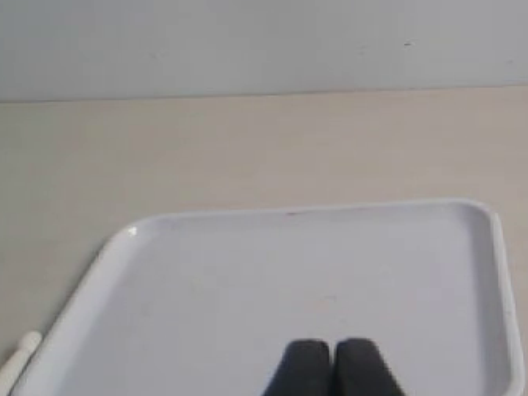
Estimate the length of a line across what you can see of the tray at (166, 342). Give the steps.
Physical size ≈ 26.1 cm
Edge pixels: (57, 320), (513, 312)
Size in pixels = √((513 - 57)² + (320 - 312)²) = 456 px
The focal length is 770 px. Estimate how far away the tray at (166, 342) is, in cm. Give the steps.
Depth = focal length × physical size / size in pixels = 770 × 26.1 / 456 = 44.1 cm
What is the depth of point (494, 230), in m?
0.47
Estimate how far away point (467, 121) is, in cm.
63.3
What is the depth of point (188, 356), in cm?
42.4
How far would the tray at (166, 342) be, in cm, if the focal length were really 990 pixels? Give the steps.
Depth = focal length × physical size / size in pixels = 990 × 26.1 / 456 = 56.7 cm
